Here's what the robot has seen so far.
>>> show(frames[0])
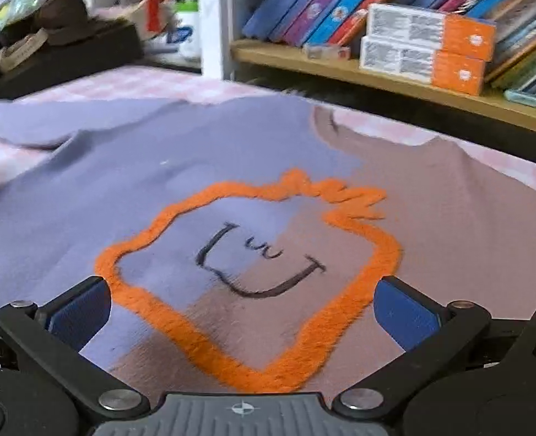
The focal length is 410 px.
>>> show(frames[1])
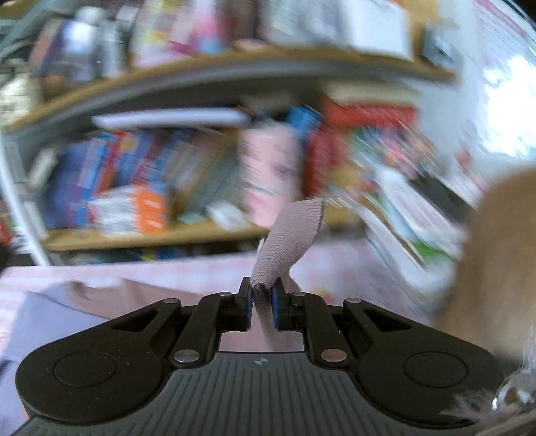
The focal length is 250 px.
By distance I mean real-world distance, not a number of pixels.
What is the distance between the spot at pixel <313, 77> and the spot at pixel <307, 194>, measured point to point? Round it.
23 cm
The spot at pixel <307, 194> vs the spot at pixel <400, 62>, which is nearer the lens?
the spot at pixel <400, 62>
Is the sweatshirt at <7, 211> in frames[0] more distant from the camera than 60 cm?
no
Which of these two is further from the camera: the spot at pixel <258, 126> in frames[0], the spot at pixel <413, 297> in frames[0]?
the spot at pixel <258, 126> in frames[0]
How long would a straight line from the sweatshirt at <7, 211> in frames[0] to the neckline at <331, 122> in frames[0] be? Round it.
28 cm
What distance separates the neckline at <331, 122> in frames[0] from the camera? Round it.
37 cm
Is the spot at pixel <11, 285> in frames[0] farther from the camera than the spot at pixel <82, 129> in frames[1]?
no
